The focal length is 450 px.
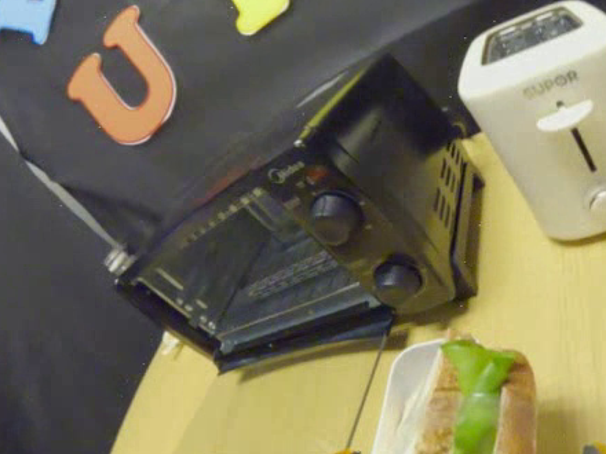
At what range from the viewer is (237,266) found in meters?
0.568

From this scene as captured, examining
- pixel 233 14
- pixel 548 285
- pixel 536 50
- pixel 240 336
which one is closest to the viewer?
pixel 536 50

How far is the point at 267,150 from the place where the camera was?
0.316 metres

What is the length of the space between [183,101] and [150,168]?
228mm

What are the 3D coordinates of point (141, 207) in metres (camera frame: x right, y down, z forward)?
(-0.430, -0.069, 1.101)

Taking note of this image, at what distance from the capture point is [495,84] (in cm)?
24.4

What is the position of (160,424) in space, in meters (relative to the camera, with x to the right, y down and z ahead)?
(-0.265, 0.348, 0.647)

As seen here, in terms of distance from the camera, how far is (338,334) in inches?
15.18

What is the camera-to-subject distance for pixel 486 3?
0.509 m

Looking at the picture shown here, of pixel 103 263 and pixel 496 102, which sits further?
pixel 103 263

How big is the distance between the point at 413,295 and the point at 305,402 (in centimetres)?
17.9

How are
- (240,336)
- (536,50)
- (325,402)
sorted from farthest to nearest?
(240,336) → (325,402) → (536,50)

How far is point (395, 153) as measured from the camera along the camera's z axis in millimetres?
329

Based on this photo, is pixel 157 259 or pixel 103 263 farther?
pixel 103 263

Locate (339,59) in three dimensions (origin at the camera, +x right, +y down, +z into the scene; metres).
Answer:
(0.039, -0.307, 0.671)

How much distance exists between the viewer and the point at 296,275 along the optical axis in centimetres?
49.1

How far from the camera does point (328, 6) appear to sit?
2.050ft

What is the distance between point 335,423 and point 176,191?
79.7 centimetres

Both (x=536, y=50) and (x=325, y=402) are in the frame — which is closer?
(x=536, y=50)

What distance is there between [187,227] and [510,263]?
0.891 feet

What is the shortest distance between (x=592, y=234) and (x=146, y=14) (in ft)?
2.965

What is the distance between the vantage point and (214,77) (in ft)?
2.603

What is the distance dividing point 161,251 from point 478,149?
0.391 metres
